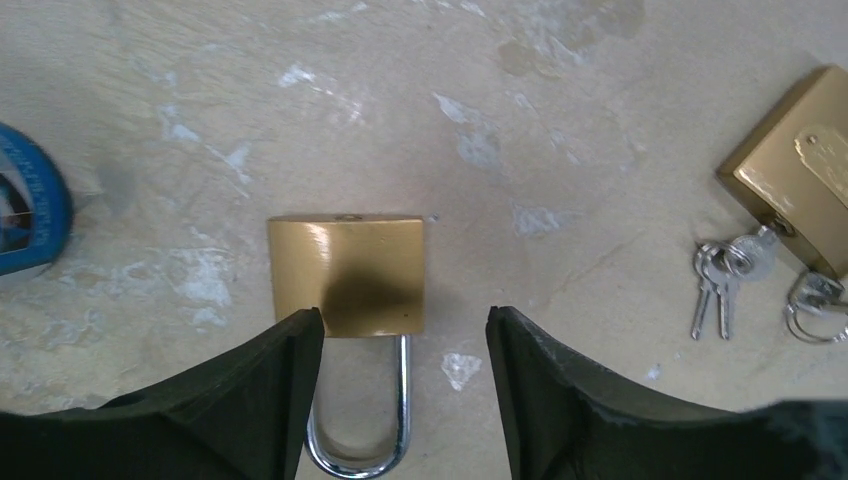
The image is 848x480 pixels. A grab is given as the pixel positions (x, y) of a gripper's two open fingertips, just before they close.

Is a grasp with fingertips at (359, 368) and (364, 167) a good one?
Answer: Yes

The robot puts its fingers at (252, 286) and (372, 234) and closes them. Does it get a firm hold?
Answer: No

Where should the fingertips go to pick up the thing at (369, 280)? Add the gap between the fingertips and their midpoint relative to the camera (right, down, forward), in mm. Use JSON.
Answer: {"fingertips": [[252, 273], [450, 272]], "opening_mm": 78, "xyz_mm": [-31, 11, 169]}

